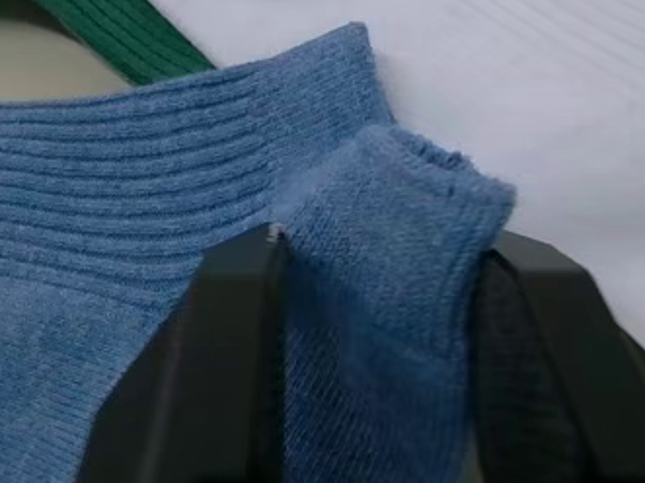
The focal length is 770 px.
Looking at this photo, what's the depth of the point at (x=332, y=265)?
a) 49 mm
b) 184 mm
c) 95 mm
c
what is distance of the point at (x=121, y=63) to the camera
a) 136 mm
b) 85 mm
a
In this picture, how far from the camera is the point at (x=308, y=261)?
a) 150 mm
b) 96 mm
b
